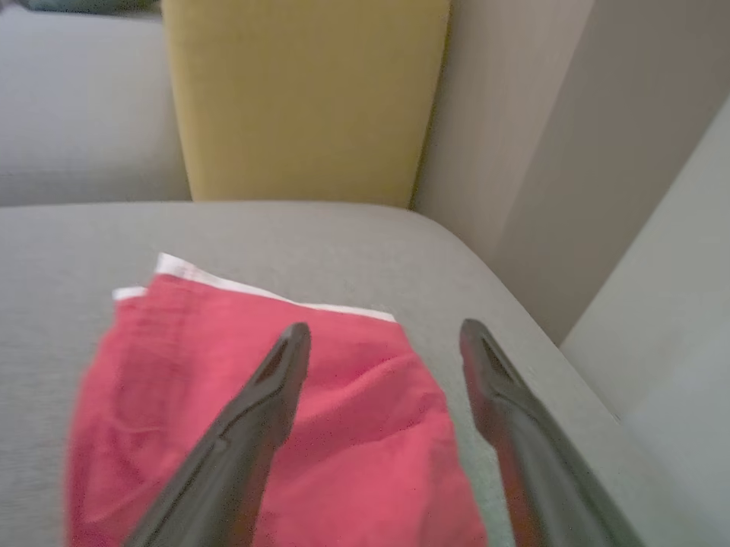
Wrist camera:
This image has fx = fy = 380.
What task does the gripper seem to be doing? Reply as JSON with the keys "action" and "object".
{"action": "pick up", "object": "red cloth"}

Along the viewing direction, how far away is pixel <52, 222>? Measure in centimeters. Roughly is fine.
31 centimetres

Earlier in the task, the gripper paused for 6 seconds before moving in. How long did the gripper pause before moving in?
6 seconds

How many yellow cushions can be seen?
There is one yellow cushion.

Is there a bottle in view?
No, there isn't.

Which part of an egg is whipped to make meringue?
The egg white

